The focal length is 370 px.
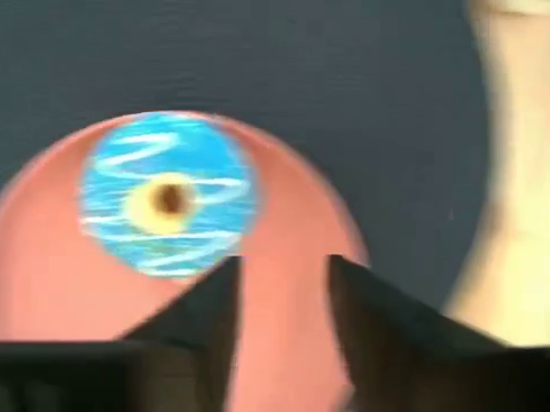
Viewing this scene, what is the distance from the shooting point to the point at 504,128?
23.3 cm

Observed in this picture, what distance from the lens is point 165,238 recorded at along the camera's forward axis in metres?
0.177

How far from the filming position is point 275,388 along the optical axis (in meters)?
0.206

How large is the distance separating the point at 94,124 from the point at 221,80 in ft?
0.254

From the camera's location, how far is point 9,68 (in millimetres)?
203

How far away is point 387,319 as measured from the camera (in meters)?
0.069

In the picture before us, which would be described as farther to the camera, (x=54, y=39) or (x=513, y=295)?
(x=513, y=295)

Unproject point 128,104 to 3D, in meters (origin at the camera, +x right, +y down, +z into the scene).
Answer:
(-0.084, -0.058, 0.209)

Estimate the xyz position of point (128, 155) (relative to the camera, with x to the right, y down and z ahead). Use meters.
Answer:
(-0.067, -0.023, 0.165)

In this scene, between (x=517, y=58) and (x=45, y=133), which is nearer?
(x=45, y=133)

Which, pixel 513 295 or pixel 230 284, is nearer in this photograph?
pixel 230 284

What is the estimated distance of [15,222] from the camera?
6.99 inches

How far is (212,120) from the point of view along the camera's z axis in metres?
0.179

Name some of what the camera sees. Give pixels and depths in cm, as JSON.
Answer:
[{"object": "blue-iced donut", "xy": [166, 208], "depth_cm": 17.4}, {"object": "pink plate", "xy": [34, 285], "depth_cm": 19.0}]

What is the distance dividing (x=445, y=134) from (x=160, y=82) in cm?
17.0

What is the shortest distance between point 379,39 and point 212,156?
0.420 ft

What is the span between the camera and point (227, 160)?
0.569 feet

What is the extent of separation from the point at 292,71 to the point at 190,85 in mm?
60
